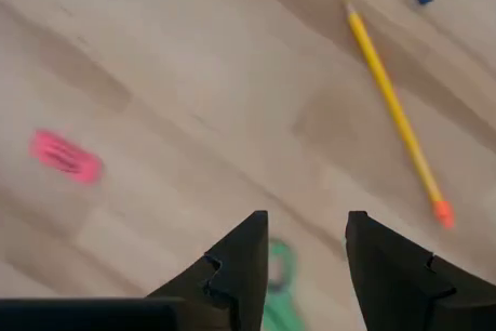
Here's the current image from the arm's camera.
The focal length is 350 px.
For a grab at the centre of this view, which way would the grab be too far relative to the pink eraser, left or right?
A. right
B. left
A.
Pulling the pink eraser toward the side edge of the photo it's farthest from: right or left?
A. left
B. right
B.
